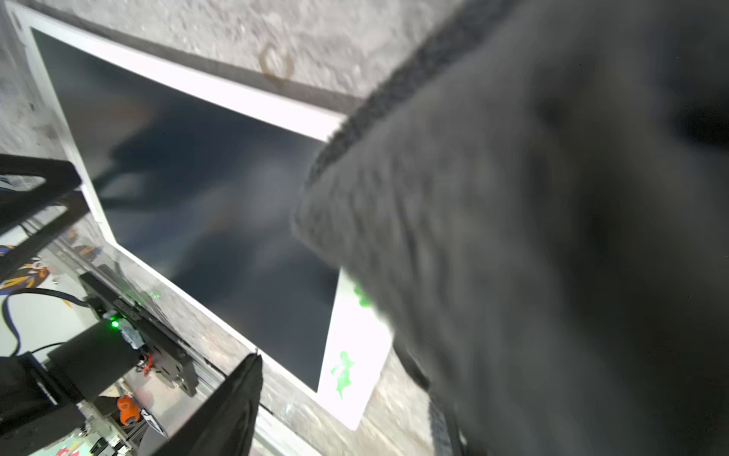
For the spot at column 68, row 149 versus the spot at column 366, row 121, closer to the camera is the spot at column 366, row 121.
The spot at column 153, row 74 is at a depth of 10.6 cm.
The distance from the camera to the spot at column 137, row 17 comes out to 10.0 cm.
The estimated depth of the spot at column 145, row 35 from the camera is 10.1 cm.
The picture puts the spot at column 122, row 277 at a depth of 25.8 cm.
The distance separating the spot at column 122, row 277 and the spot at column 137, row 17 is roughly 25.2 cm.
The camera is separated from the spot at column 174, row 58 by 9.9 cm.
